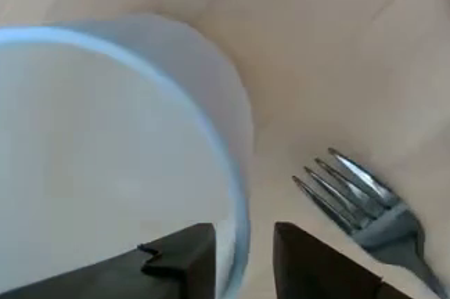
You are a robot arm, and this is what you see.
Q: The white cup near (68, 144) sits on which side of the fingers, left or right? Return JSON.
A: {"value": "left"}
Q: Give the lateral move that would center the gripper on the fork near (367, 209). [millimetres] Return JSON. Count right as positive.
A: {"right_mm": 66}
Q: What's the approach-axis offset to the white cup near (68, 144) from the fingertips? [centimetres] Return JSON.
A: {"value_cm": 6.0}
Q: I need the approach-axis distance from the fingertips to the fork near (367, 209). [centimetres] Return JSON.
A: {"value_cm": 7.7}
